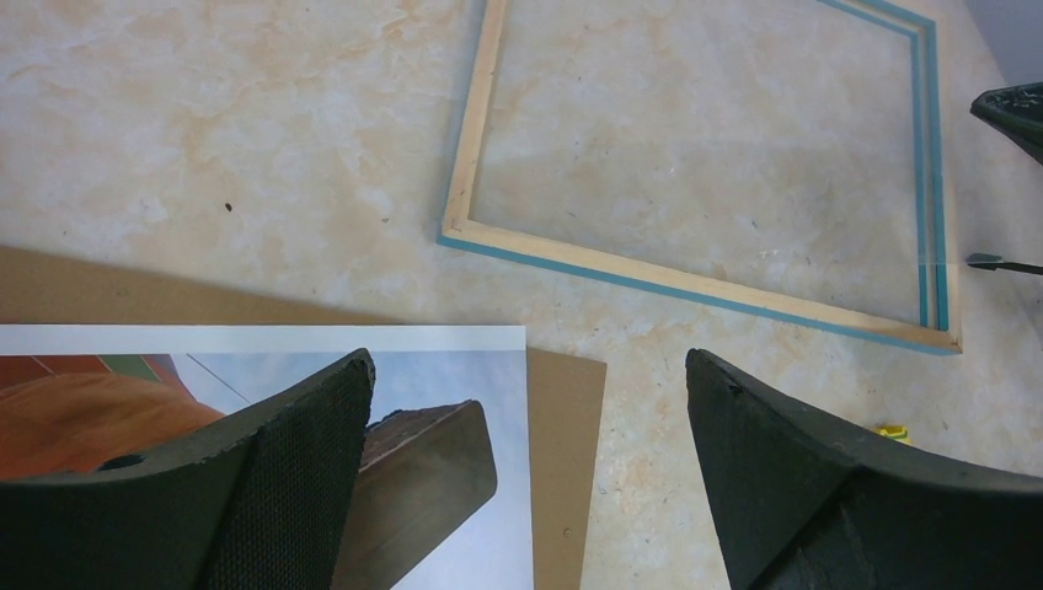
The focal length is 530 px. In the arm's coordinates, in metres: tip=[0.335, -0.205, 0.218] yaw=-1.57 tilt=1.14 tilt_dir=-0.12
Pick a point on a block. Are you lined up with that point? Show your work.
Block: at (418, 492)
Where the gripper would land if lowered vertically: (449, 402)
Gap right in the image: about -0.015 m
Gap up in the image: about -0.053 m
Image right, in the arm's axes = (cos(yaw), sin(yaw)) = (cos(-1.57), sin(-1.57)) = (0.001, -1.000)
Image up, in the arm's axes = (-sin(yaw), cos(yaw)) = (1.000, 0.001)
Move = gap right * image right + gap up * image up = -0.015 * (0.001, -1.000) + (-0.053) * (1.000, 0.001) = (-0.053, 0.015) m
New position = tip + move = (0.335, -0.205) + (-0.053, 0.015) = (0.282, -0.190) m
Length of the move = sqrt((-0.053)^2 + 0.015^2) = 0.055 m
Lined up (within 0.02 m)? 0.055 >= 0.02, so no
